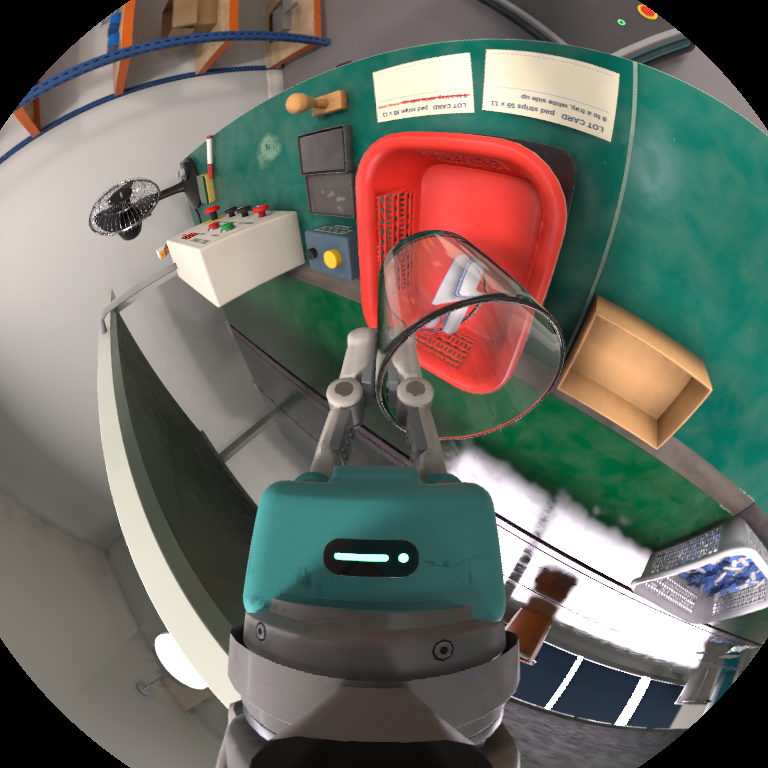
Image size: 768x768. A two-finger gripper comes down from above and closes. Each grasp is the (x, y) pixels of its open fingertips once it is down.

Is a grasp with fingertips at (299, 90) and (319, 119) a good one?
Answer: Yes

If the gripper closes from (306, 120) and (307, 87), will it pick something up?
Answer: Yes

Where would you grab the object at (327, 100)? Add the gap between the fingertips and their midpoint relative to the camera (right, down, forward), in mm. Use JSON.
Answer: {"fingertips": [[306, 88], [308, 120]], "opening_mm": 50, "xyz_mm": [-98, -358, 216]}

